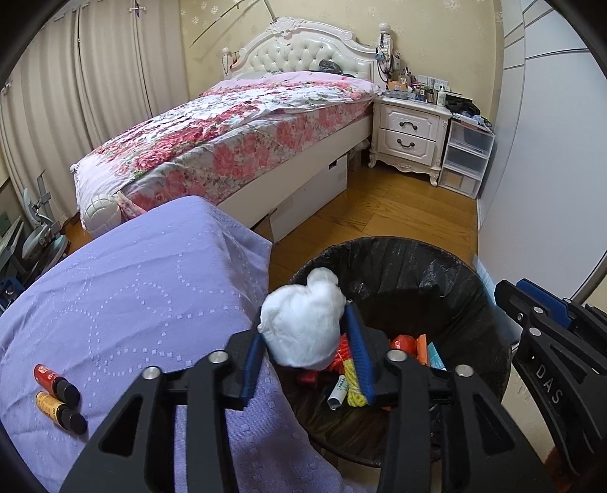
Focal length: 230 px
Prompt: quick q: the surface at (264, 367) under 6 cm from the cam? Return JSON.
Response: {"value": false}

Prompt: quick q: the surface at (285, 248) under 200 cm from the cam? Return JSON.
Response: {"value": true}

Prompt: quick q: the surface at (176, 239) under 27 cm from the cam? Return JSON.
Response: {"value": true}

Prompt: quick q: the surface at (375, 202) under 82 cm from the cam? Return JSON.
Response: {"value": false}

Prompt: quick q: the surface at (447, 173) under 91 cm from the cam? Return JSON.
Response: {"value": false}

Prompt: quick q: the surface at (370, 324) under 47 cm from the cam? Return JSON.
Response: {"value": true}

